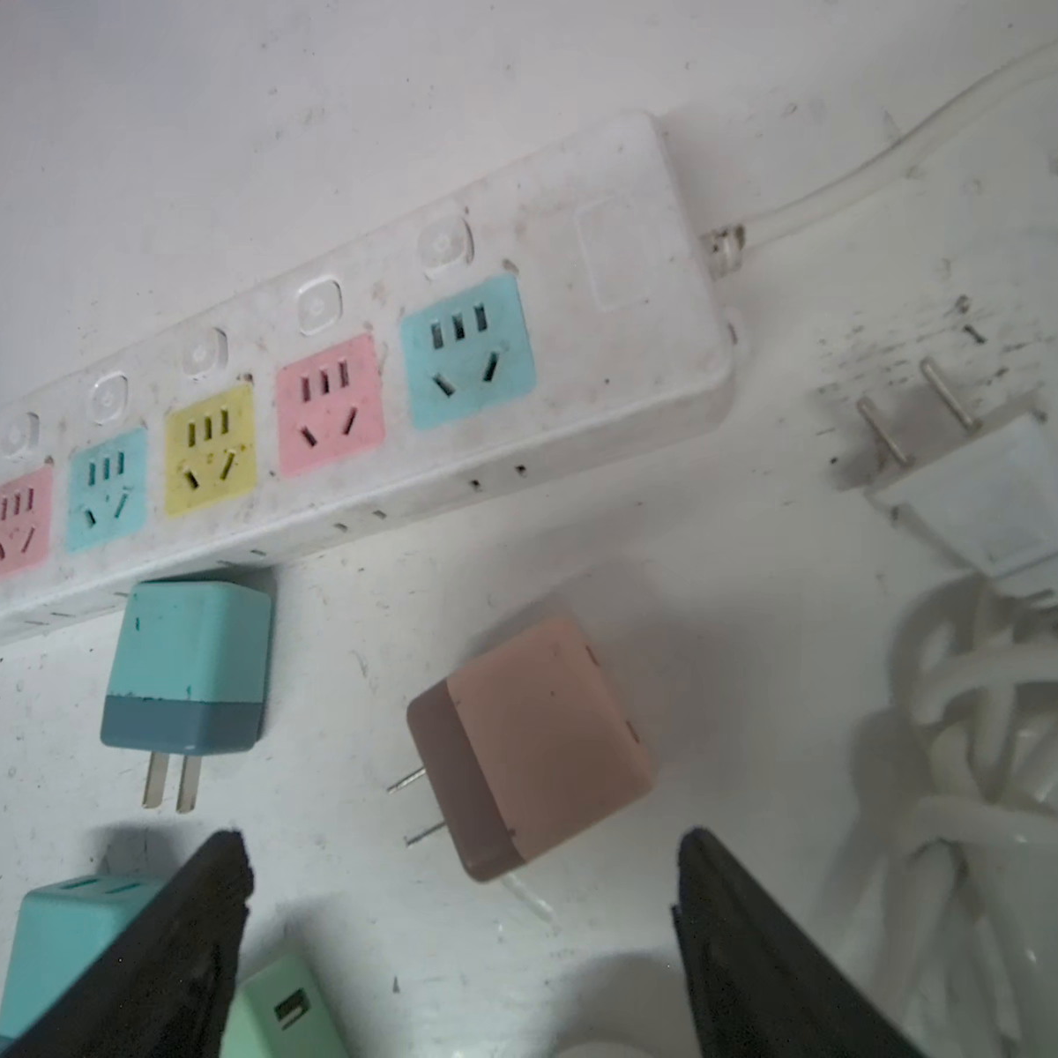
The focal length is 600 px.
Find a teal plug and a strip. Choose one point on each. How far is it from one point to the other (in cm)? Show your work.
Teal plug: at (185, 668), depth ~ 16.8 cm
Strip: at (316, 393), depth ~ 17.0 cm
Gap across the image ~ 8.2 cm
Depth gap = 17.0 - 16.8 = 0.2 cm
Total distance = sqrt(gap across the image**2 + depth gap**2) = sqrt(8.2**2 + 0.2**2) = 8.2 cm
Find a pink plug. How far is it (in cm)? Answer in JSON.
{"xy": [533, 741], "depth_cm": 13.1}
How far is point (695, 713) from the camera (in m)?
0.144
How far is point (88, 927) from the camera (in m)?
0.162
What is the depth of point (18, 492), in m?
0.207
